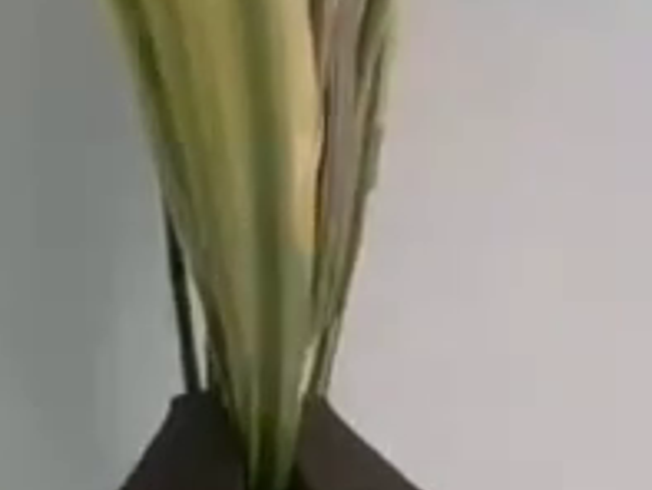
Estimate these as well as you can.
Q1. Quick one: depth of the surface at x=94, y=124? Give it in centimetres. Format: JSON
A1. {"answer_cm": 18}

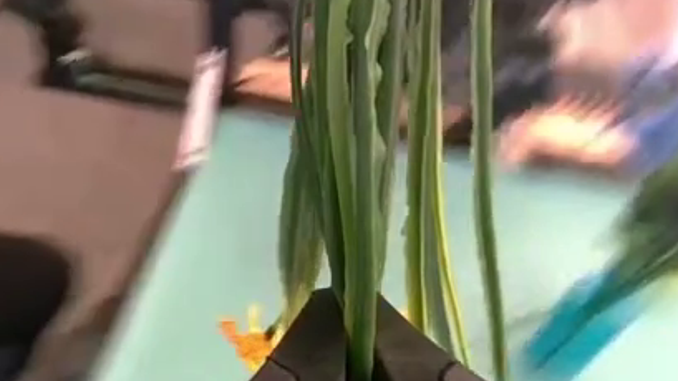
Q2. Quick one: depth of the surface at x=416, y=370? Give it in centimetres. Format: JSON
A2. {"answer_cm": 7}

